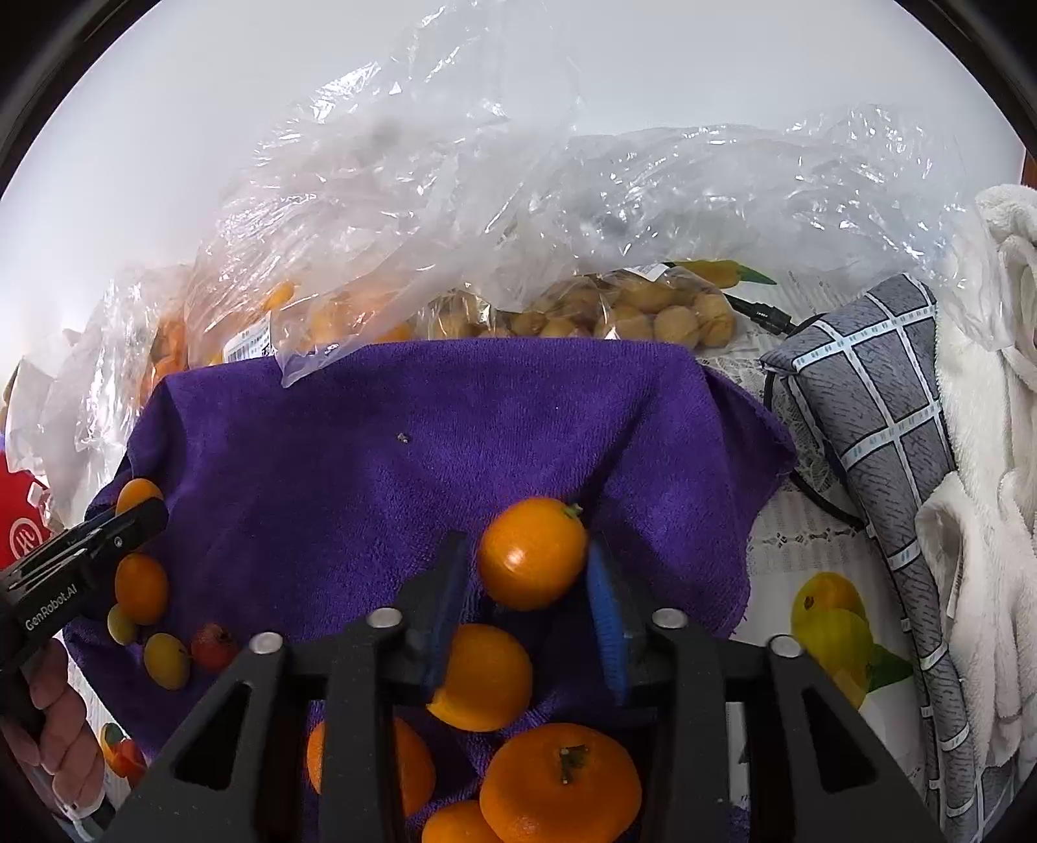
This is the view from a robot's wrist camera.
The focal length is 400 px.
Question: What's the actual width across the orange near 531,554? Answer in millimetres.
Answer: Just about 30 mm.

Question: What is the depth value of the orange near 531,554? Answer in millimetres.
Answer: About 103 mm.

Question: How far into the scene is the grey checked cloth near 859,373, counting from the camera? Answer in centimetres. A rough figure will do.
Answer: About 12 cm from the camera.

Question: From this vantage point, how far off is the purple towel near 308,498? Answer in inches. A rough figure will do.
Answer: 6 in from the camera.

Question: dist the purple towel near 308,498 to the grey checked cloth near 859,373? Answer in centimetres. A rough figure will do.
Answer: Best guess: 24 cm.

